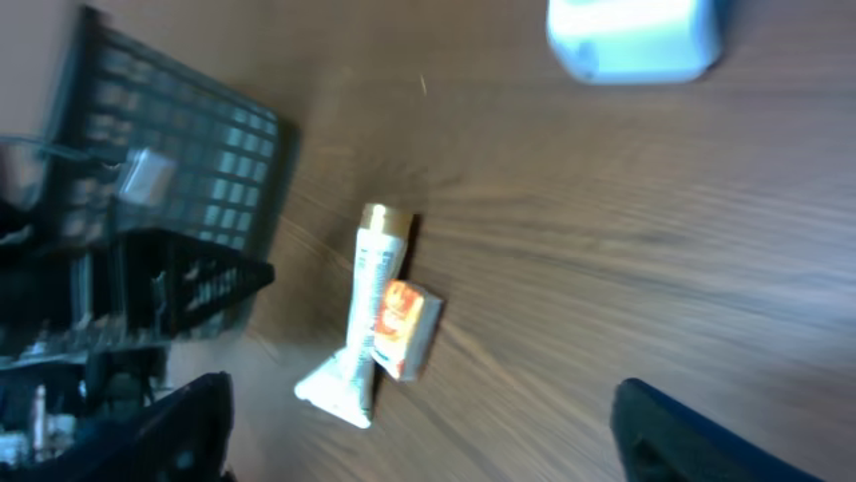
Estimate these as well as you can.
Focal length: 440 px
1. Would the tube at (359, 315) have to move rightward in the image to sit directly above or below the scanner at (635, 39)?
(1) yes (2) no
(1)
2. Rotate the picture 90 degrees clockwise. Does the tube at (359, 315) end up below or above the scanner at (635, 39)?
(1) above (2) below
(1)
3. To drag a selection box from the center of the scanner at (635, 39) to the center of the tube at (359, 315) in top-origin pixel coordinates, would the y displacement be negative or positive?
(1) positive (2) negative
(1)
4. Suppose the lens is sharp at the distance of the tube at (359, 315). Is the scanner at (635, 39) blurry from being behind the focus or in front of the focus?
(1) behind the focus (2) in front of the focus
(2)
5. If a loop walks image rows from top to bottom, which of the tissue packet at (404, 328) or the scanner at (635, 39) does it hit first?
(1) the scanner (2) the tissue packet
(1)
